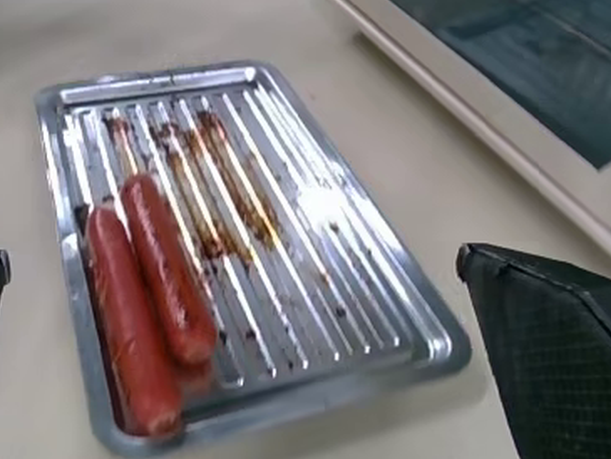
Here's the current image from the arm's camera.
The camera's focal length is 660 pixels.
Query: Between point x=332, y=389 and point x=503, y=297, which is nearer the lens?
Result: Point x=503, y=297.
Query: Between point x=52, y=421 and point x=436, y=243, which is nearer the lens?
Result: Point x=52, y=421.
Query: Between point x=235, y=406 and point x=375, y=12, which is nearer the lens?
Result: Point x=235, y=406.
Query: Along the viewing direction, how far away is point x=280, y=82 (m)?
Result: 0.400 m.
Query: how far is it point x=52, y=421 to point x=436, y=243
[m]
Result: 0.190 m.
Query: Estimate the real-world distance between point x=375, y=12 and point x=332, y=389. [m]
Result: 0.249 m.
